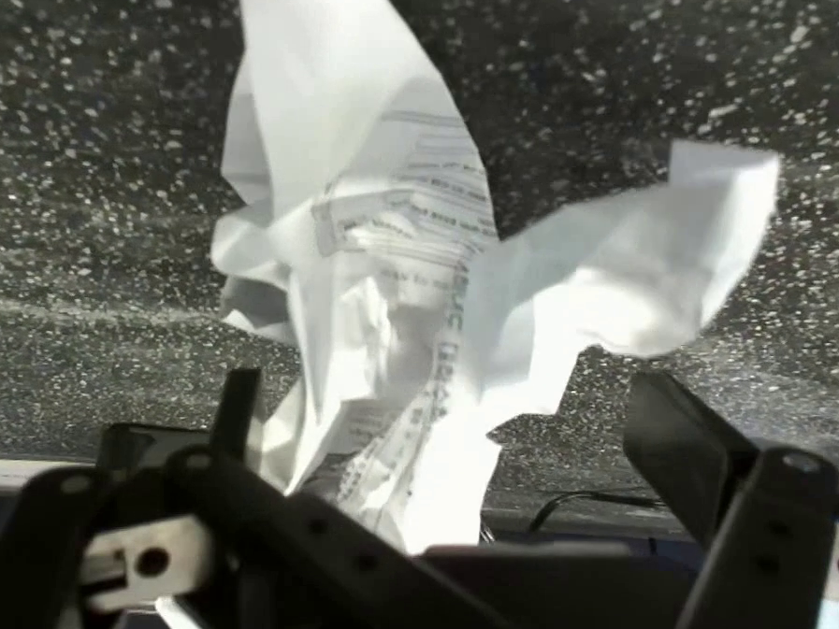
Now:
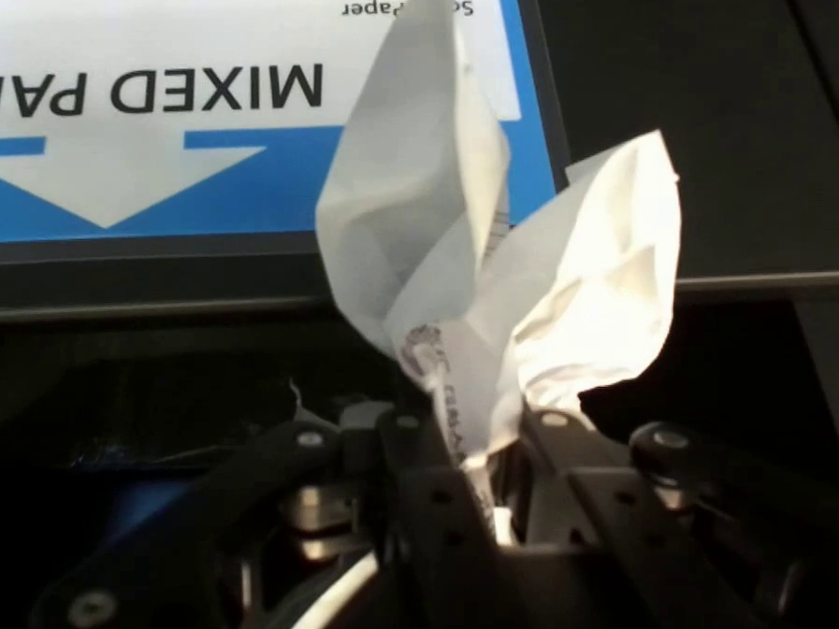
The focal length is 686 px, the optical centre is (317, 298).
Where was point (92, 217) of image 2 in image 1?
out of view
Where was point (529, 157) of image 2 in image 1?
out of view
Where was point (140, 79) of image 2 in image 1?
out of view
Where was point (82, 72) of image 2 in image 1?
out of view
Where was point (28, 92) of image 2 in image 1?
out of view
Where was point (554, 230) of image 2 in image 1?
moved
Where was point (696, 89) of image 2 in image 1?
out of view
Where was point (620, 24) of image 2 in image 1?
out of view
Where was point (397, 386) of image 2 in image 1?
on the gripper
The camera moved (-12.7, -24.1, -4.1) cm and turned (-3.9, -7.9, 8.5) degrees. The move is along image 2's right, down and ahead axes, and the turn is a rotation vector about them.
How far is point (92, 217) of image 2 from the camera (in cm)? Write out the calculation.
Same point in image 1: out of view, so can't triangulate
Estimated depth ≈ 21.4 cm
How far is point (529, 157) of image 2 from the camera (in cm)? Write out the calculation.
Same point in image 1: out of view, so can't triangulate
Estimated depth ≈ 22.1 cm
